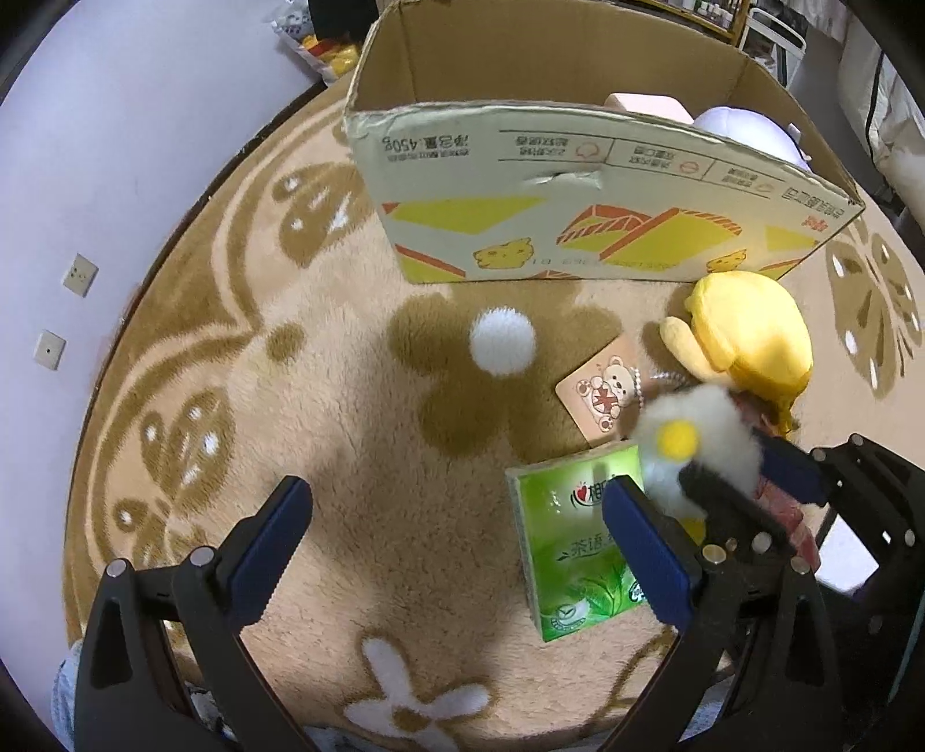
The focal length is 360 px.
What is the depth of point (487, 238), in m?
0.145
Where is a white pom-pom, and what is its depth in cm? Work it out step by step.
Pixel: (502, 341)
Edges: (469, 342), (536, 342)
Size in the image = 536 - 469 = 67 px
Real size ≈ 3.3 cm
Distance from the camera = focal length × real size / size in the image = 360 × 3.3 / 67 = 17.7 cm
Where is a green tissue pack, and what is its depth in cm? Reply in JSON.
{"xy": [573, 549], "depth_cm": 11.6}
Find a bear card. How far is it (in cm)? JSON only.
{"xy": [602, 397], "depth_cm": 15.9}
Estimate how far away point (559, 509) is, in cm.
12.0
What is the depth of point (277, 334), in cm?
18.2
